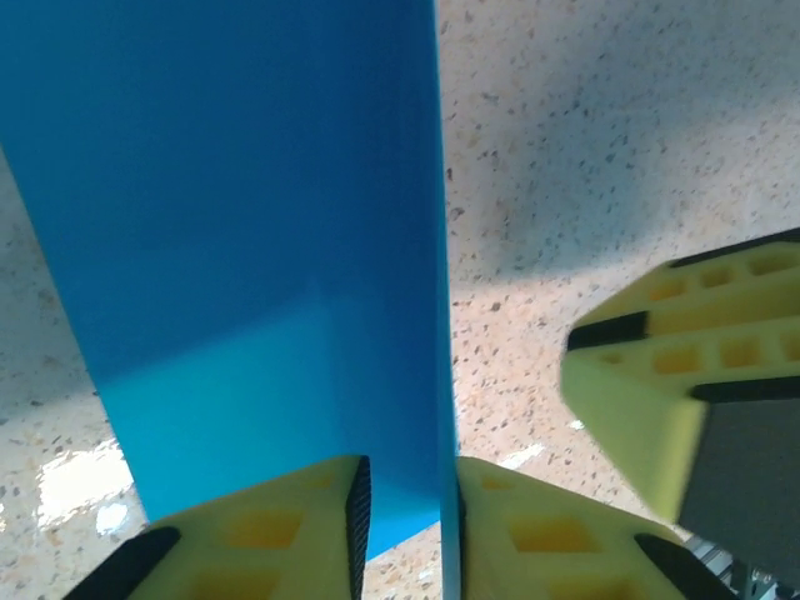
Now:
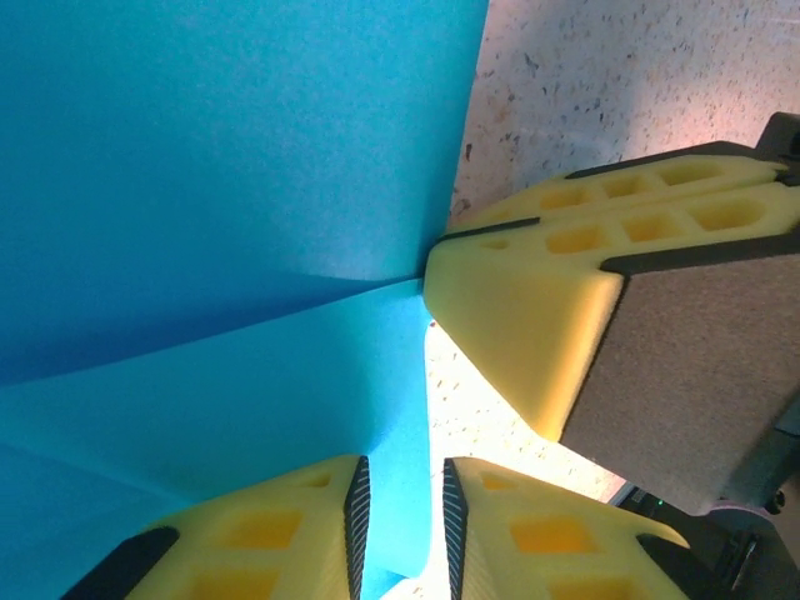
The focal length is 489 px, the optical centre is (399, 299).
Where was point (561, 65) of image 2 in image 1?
[523, 89]
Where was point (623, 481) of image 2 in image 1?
hidden
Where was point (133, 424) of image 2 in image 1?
[247, 375]
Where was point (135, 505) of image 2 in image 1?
[257, 425]
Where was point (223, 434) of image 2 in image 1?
[302, 383]
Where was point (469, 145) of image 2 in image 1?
[449, 169]
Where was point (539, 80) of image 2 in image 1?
[503, 106]
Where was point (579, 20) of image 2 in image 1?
[530, 52]
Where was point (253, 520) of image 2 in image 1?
on the gripper
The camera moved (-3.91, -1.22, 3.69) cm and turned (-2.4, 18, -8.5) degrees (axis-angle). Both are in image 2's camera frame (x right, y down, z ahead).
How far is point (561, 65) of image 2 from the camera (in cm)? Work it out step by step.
Match in image 1: (523, 89)
Lens distortion: small
Without the rotation = (523, 89) rotated by (2.4, -18, 8.5) degrees = (398, 82)
Parallax in x = 398 - 561 = -163 px
Pixels from centre = 398 - 399 = -1 px
Depth = (focal length * move right - pixels from centre * move ahead) / parallax = (489 * (-3.91) - (-1) * 3.69) / (-163) = (-1911.99 - (-3.69)) / (-163) = -1908.3 / (-163) = 11.7 cm
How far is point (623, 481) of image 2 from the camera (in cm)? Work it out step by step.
Match in image 1: hidden, so can't triangulate
Depth by eye ≈ 34.9 cm
